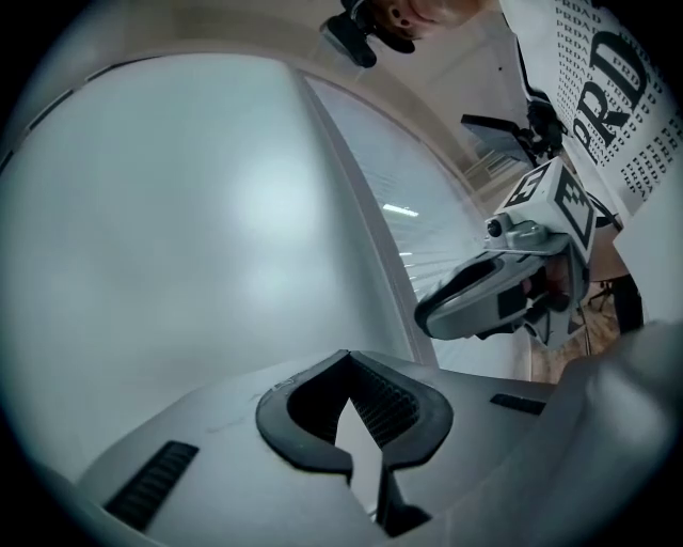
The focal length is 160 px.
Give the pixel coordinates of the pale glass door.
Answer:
[192,213]

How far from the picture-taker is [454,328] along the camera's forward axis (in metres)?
0.09
